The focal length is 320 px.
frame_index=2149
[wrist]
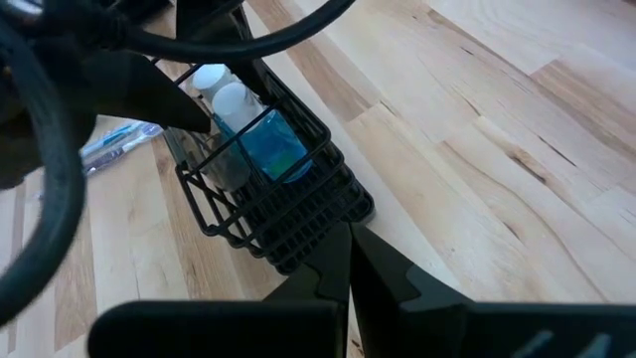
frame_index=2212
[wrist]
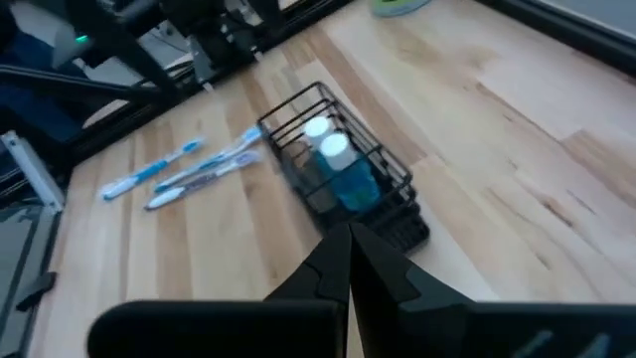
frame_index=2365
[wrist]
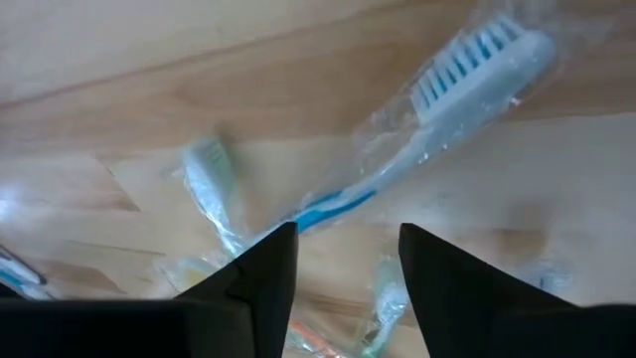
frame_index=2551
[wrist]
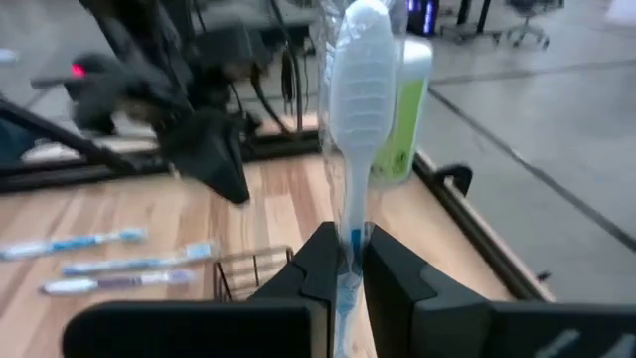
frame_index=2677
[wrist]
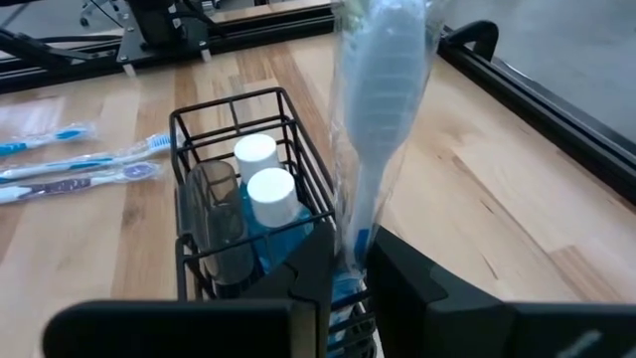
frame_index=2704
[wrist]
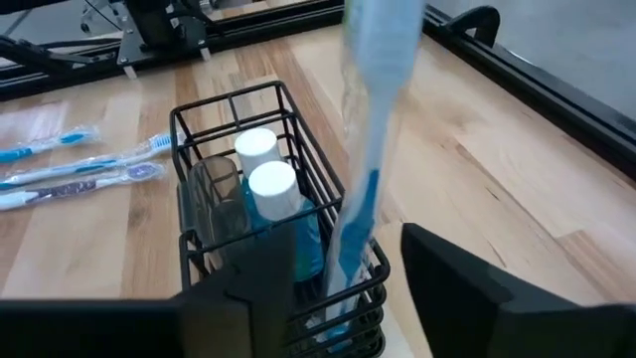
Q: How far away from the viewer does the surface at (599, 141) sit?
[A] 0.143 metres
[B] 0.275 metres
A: B
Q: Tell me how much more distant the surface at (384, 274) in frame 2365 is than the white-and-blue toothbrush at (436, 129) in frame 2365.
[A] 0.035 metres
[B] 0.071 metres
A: B
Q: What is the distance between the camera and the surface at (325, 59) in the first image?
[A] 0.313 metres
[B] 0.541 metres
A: A
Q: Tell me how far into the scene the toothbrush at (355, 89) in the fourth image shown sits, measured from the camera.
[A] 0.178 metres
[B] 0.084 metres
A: B
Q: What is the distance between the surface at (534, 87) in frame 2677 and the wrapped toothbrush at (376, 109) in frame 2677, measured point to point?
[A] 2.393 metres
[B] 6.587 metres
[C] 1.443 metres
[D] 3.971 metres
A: A
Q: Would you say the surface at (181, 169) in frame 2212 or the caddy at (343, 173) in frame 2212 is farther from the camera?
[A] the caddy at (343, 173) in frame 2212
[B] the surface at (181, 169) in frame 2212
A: B
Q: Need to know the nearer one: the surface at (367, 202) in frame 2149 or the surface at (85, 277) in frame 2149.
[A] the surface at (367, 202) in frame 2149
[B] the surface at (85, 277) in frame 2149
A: A
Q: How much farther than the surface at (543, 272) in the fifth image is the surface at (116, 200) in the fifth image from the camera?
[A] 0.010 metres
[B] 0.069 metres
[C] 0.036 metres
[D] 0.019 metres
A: B
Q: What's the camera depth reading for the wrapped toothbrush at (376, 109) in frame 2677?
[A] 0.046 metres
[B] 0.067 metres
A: B
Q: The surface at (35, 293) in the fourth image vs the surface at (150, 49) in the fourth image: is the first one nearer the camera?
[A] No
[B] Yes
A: A
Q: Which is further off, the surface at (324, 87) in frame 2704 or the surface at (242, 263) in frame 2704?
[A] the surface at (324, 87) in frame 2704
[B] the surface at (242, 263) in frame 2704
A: A
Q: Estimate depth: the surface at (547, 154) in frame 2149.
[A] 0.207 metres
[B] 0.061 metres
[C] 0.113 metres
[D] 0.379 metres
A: A
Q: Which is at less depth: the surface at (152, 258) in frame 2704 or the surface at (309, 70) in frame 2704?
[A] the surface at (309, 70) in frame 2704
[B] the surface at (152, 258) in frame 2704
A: B
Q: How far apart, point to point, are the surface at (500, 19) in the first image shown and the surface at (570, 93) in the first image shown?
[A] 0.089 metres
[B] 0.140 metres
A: A
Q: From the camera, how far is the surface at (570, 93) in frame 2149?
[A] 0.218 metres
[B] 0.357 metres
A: A
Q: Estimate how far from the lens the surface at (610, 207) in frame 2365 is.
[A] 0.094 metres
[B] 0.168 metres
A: A
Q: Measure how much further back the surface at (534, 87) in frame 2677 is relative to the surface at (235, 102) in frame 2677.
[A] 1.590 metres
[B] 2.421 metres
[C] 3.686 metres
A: A
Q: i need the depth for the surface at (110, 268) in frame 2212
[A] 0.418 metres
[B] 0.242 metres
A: A
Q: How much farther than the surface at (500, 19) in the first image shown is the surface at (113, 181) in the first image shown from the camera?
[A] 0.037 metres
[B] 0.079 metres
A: B
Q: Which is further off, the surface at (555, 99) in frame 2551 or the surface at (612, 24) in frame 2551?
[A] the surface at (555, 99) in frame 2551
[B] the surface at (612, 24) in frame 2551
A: B
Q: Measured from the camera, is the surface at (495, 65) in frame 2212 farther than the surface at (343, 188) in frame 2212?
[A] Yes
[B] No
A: A
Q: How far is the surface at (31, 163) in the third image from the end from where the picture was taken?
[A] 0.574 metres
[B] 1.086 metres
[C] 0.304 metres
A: A
